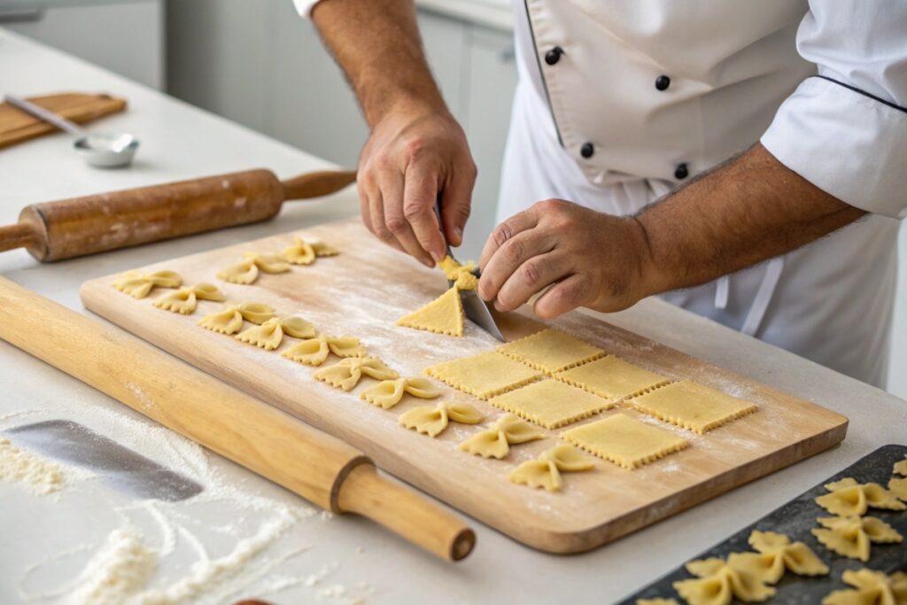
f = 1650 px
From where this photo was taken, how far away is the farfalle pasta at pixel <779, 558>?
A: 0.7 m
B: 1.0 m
B
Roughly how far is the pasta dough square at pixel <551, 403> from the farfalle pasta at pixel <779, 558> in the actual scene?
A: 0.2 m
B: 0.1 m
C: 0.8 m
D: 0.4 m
A
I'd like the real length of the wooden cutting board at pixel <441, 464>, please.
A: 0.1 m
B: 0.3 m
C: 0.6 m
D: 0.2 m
C
